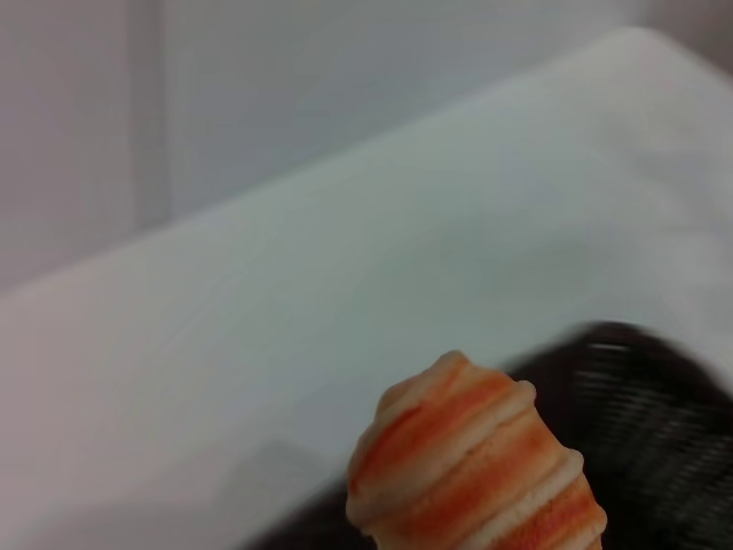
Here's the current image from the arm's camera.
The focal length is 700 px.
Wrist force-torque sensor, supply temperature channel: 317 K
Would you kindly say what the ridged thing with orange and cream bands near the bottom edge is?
It looks like a spiral-ridged, shell-like object or a gripper fingertip, but I can't be sure which.
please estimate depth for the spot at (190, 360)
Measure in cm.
Roughly 47.1 cm.
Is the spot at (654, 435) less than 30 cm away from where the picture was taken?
Nope.
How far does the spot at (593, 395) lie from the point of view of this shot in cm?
Roughly 40.2 cm.
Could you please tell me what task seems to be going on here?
The task isn't clear from this photo, though the camera may be moving over or towards a pale surface.
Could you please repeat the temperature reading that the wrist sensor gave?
The wrist sensor gave a temperature reading of 317 K.
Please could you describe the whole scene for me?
A blurry, pale surface stretches diagonally across the view, with a greyish backdrop behind it at the upper left. At the bottom, a ridged orange and cream object stands out sharply in front of a dark, blurred, textured shape that reaches towards the lower right.
